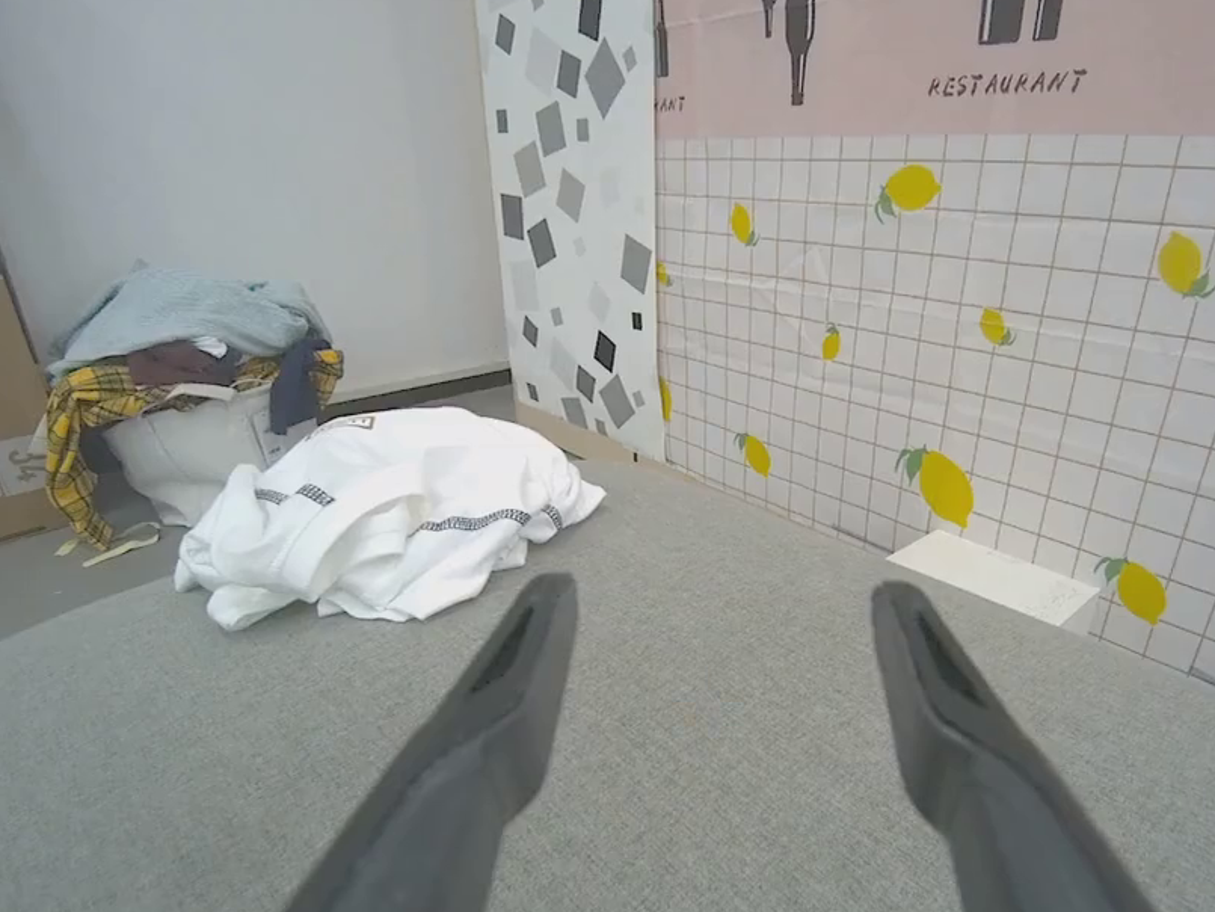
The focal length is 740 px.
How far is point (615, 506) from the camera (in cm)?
55.0
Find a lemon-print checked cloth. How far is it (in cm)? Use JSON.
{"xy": [95, 399], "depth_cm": 116.9}
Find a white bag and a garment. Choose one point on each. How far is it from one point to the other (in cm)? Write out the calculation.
White bag: pixel (183, 447), depth ≈ 127.7 cm
Garment: pixel (411, 497), depth ≈ 41.5 cm
Gap across the image ≈ 74.5 cm
Depth gap = 127.7 - 41.5 = 86.2 cm
Distance = √(gap across the image² + depth gap²) = √(74.5² + 86.2²) = 113.9 cm
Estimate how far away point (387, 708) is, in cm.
33.9
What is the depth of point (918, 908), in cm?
24.1
